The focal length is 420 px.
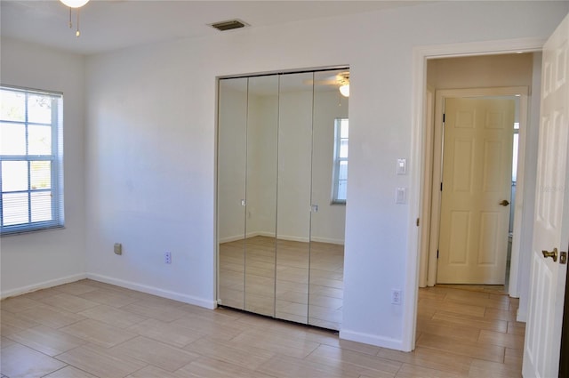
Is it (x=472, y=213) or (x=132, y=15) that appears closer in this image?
(x=132, y=15)

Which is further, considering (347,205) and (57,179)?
(57,179)

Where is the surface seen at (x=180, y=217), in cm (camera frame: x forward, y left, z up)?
(402, 100, -27)

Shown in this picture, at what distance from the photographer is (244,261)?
3.78m

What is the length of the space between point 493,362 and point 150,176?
3.32 meters

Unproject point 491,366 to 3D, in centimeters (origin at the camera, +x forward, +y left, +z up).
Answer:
(280, -138, -119)

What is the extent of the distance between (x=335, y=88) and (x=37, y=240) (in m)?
3.37

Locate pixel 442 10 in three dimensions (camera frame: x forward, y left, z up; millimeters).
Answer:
(2811, -1056, 1196)

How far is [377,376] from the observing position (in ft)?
8.69

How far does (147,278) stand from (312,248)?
1905 millimetres

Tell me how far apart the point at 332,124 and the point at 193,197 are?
150 cm

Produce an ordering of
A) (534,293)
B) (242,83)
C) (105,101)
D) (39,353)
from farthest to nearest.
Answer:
(105,101) → (242,83) → (39,353) → (534,293)

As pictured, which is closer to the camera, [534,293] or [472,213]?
[534,293]

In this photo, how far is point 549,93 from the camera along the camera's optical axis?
7.72 ft

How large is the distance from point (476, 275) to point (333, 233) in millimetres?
2316

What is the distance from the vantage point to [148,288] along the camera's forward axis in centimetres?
427

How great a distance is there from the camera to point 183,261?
4020 millimetres

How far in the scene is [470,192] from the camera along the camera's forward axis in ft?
15.2

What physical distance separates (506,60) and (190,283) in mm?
3787

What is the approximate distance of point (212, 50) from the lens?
12.2 ft

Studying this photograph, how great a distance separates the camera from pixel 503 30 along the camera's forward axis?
2.67 m

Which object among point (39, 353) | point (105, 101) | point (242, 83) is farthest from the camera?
point (105, 101)

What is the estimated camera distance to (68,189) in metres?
4.56
